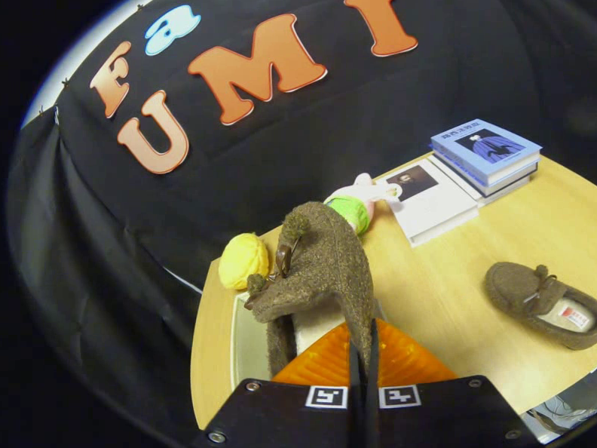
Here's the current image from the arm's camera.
**Question:** Determine the additional camera distance of the yellow ball at pixel (243, 260) over the light wooden table at pixel (539, 237). Answer in meters.
**Answer:** 0.326 m

**Question:** distance from the yellow ball at pixel (243, 260) to the light wooden table at pixel (539, 237) (meters)?
**Answer:** 0.646 m

**Question:** What is the depth value of the surface at (470, 104) (meters)?
**Answer:** 0.594 m

**Question:** Identify the one closer to the camera: the surface at (206, 161) or the surface at (274, 97).
**Answer:** the surface at (274, 97)

**Question:** I'd like the distance from the camera to the surface at (278, 173). Answer in meters.
**Answer:** 0.810 m

**Question:** Along the viewing direction, how far away is the surface at (353, 107) (meters)?
**Answer:** 0.659 m

**Question:** How far does the camera sit from the surface at (301, 56) (meters)?
**Answer:** 0.562 m

**Question:** Along the viewing direction, how far away is the surface at (531, 226) (meters)?
**Answer:** 0.304 m

